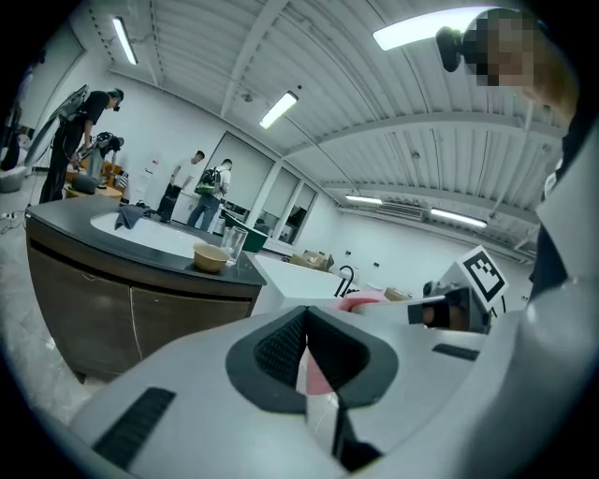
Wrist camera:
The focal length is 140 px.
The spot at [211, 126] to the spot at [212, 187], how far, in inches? 79.0in
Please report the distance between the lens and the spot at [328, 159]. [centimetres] 322.4cm
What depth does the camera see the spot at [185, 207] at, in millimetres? 2393mm
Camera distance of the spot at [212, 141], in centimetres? 271.5cm
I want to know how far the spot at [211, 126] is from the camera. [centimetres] 254.9cm
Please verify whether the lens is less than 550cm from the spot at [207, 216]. yep
